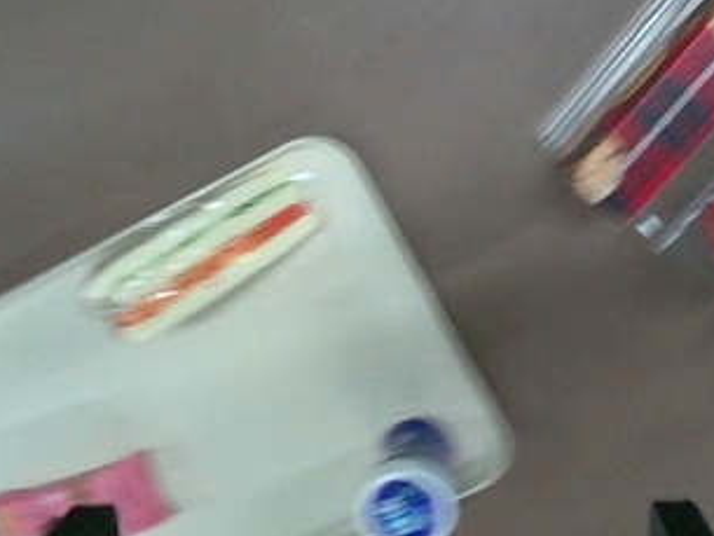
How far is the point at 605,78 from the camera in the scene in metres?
0.539

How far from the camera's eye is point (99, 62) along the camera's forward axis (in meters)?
0.595

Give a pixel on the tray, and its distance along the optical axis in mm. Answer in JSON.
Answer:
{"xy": [279, 413], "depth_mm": 629}

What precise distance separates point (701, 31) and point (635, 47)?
0.346 ft

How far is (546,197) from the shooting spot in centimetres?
56.5

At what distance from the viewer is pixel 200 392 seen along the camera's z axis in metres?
0.635

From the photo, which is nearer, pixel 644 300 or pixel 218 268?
pixel 644 300

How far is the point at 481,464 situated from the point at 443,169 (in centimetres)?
20.2

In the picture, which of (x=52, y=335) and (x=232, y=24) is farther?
(x=52, y=335)

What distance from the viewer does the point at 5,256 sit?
63.9 centimetres

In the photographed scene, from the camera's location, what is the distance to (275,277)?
1.988 feet

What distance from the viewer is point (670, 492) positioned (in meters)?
0.599

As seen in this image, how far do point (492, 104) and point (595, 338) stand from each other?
0.167 metres

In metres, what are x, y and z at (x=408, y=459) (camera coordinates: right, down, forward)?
(0.033, 0.117, 0.562)

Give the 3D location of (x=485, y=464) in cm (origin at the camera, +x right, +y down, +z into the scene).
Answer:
(8.8, 13.2, 61.3)

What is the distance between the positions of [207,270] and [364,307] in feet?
0.349

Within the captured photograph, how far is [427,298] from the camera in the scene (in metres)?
0.592

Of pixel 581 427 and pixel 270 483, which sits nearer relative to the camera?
pixel 581 427
